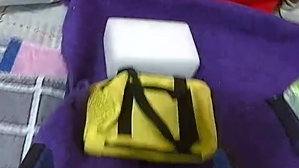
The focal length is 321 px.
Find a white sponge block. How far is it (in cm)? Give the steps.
Pixel: (152, 45)
Edge pixels: (104, 47), (196, 48)
Size in pixels = √((196 - 104)² + (48 - 47)²) = 92 px
Real size ≈ 8.3 cm
Depth = focal length · real size / size in pixels = 321 · 8.3 / 92 = 29.0 cm
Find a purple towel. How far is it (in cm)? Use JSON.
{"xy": [254, 66], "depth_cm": 34.4}
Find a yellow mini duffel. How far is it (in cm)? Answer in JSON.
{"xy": [150, 118], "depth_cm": 24.3}
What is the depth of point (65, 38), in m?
0.262
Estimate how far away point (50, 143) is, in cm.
20.0
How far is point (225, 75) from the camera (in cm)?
32.4
